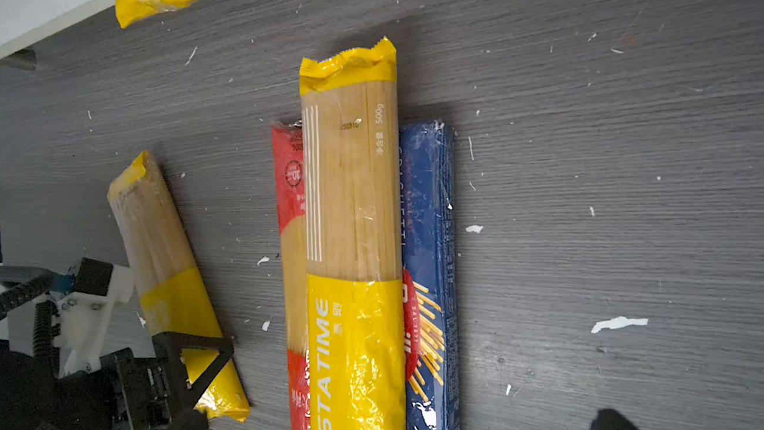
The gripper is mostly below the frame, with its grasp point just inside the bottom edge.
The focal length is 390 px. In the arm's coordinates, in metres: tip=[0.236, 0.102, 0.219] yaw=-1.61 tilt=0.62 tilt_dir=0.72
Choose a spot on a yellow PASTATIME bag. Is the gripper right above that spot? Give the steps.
Yellow PASTATIME bag: pixel (347, 86)
Going straight down, the gripper lands at: (540, 270)
Offset right in the picture: about -0.127 m
Offset up in the picture: about 0.122 m
Picture right, in the arm's axes = (cos(yaw), sin(yaw)) = (cos(-1.61), sin(-1.61)) = (-0.039, -0.999)
Picture up, in the arm's axes = (-sin(yaw), cos(yaw)) = (0.999, -0.039)
Move = offset right * picture right + offset up * picture up = -0.127 * (-0.039, -0.999) + 0.122 * (0.999, -0.039) = (0.127, 0.122) m
Target = tip + move = (0.236, 0.102) + (0.127, 0.122) = (0.363, 0.224) m
Length of the move = sqrt(0.127^2 + 0.122^2) = 0.176 m
Lined up (within 0.02 m)? 0.176 >= 0.02, so no
